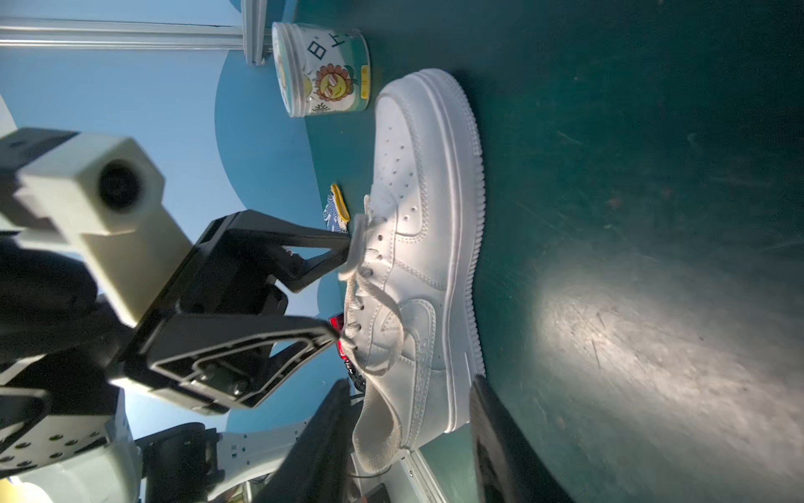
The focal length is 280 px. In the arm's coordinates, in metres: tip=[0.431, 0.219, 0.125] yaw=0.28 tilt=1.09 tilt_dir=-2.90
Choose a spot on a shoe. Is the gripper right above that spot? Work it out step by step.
Shoe: pixel (426, 261)
Spot straight below the gripper: (592, 291)
Gap right in the picture ≈ -0.077 m
Gap up in the picture ≈ -0.009 m, ignoring height (the point only appears above the landing spot because of the viewpoint)
Picture right, in the arm's axes = (cos(yaw), sin(yaw)) = (cos(0.28), sin(0.28)) = (0.961, 0.276)
Picture up, in the arm's axes = (-sin(yaw), cos(yaw)) = (-0.276, 0.961)
Move = gap right · picture right + gap up · picture up = -0.077 · (0.961, 0.276) + (-0.009) · (-0.276, 0.961) = (-0.072, -0.030) m
Goal = tip + move = (0.431, 0.219) + (-0.072, -0.030) = (0.359, 0.189) m
Distance to move = √((-0.072)² + (-0.030)²) = 0.078 m
Lined up (within 0.02 m)? 0.078 ≥ 0.02, so no
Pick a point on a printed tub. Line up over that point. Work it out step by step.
Printed tub: pixel (321, 69)
Spot straight below the gripper: (592, 291)
Gap right in the picture ≈ -0.258 m
Gap up in the picture ≈ 0.102 m
Picture right, in the arm's axes = (cos(yaw), sin(yaw)) = (cos(0.28), sin(0.28)) = (0.961, 0.276)
Picture up, in the arm's axes = (-sin(yaw), cos(yaw)) = (-0.276, 0.961)
Move = gap right · picture right + gap up · picture up = -0.258 · (0.961, 0.276) + 0.102 · (-0.276, 0.961) = (-0.276, 0.027) m
Goal = tip + move = (0.431, 0.219) + (-0.276, 0.027) = (0.155, 0.246) m
Distance to move = √((-0.276)² + 0.027²) = 0.277 m
Lined up already (within 0.02 m)? 0.277 ≥ 0.02, so no
